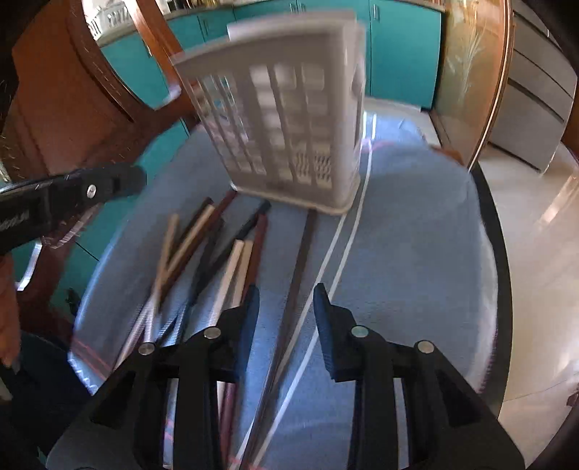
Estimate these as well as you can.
Work out how far the blue cloth at column 398, row 235 is from the camera's viewpoint. I need it in inches. A rough figure will do.
Answer: 7 inches from the camera.
How far is it from the blue cloth at column 398, row 235 over to the point at column 421, row 285 in inches? A rough figure will do.
Answer: 2 inches
Say which is more distant from the camera: the long dark chopstick at column 302, row 253 or the grey slotted utensil holder at column 290, row 119.
Answer: It would be the long dark chopstick.
how far away is the point at column 354, row 330 from the camera in this shot
I need it in inches. A rough figure will do.
Answer: 3 inches or so.
distance from the long dark chopstick at column 302, row 253 to the grey slotted utensil holder at column 290, row 119 in inches? A rough figure will do.
Answer: Somewhere around 4 inches.
From this vantage point, how far off is the point at column 288, row 319 in inches? A rough figure will do.
Answer: I'd say 6 inches.
What distance separates the point at column 202, row 288 from the camera in inches? A rough figure will do.
Answer: About 7 inches from the camera.
i need the depth for the point at column 421, row 285
I need it in inches. A rough figure will do.
Answer: Depth: 6 inches.
